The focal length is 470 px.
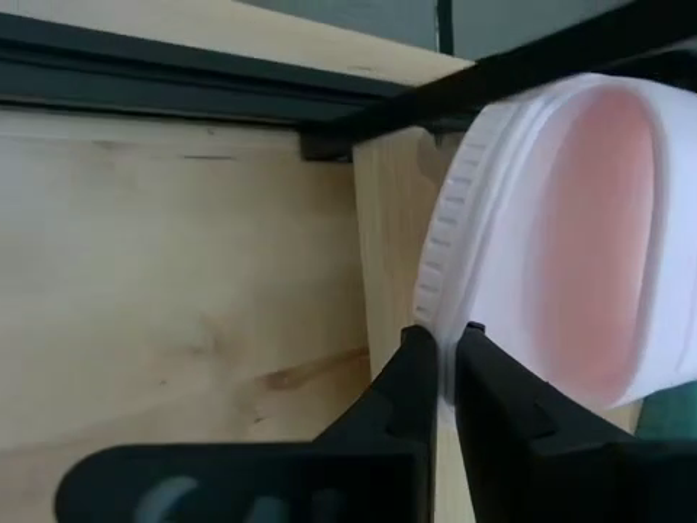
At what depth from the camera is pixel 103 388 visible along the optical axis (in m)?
0.154

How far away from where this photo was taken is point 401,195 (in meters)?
0.161

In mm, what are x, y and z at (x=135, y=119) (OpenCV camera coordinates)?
(-66, -44, 155)

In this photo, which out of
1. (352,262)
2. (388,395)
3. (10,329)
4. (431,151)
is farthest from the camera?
(352,262)

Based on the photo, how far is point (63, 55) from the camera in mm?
130

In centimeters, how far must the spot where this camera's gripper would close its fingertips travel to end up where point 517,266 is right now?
2.8

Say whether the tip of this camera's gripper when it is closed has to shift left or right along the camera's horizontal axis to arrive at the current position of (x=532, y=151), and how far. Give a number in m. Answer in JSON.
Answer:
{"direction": "right", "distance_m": 0.020}

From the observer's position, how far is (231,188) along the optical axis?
0.578 ft

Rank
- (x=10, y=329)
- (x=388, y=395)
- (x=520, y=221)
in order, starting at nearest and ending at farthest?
(x=388, y=395)
(x=520, y=221)
(x=10, y=329)

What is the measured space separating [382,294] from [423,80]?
11.3 centimetres

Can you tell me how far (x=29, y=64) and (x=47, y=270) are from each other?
0.182ft

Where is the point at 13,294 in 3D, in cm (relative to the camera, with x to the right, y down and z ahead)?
(-9.2, 0.9, 13.9)

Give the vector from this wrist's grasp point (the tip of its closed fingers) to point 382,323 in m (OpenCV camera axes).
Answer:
(-0.010, 0.001, 0.052)

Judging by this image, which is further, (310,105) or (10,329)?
(310,105)

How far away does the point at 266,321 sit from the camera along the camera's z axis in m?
0.187

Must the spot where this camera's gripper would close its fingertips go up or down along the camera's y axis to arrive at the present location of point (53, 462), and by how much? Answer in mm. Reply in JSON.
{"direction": "down", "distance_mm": 39}

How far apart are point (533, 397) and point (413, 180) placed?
10.8cm

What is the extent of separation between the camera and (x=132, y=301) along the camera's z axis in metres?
0.158

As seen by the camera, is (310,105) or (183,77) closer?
(183,77)

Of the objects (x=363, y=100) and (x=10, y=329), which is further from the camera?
(x=363, y=100)

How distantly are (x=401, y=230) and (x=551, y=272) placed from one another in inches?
2.24

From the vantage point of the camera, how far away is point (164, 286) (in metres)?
0.163

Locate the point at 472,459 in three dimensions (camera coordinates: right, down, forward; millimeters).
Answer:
(22, 35, 80)

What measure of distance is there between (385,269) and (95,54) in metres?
0.101

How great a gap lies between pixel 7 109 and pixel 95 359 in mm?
74

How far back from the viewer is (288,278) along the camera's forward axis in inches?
7.59

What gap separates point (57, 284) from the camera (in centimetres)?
14.5
